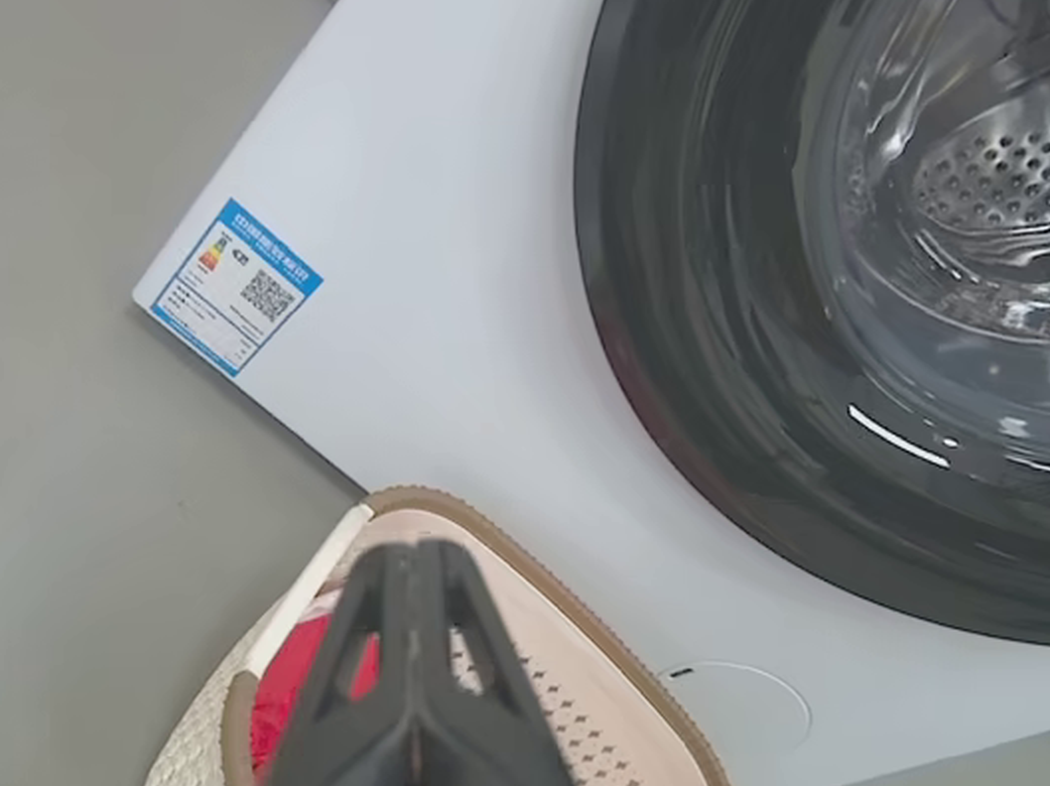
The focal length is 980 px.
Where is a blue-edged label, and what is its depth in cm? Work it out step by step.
Location: (241, 288)
Opposite edges: (189, 253), (276, 328)
Span in pixels = sqrt((276 - 189)^2 + (328 - 253)^2) = 115 px
Real span: about 7.1 cm
Depth = focal length * real span / span in pixels = 980 * 7.1 / 115 = 60.5 cm
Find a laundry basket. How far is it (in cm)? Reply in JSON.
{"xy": [646, 775], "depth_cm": 56.6}
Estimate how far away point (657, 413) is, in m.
0.524
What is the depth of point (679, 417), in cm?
52.1
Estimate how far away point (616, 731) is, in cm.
58.1
